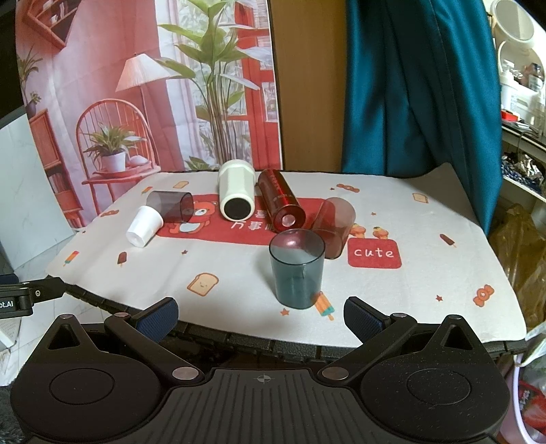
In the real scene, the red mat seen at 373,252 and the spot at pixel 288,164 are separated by 59.2 centimeters, point to point.
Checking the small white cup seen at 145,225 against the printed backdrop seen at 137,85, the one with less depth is the small white cup.
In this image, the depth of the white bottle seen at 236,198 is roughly 48.3 centimeters.
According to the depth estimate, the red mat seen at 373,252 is 40.9 centimeters from the camera.
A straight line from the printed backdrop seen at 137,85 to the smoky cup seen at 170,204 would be 61.9 centimeters long.
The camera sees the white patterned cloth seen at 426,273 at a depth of 35.3 centimeters.
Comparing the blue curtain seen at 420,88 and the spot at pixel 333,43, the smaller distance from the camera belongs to the blue curtain seen at 420,88.
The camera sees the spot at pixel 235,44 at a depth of 66.1 centimeters.
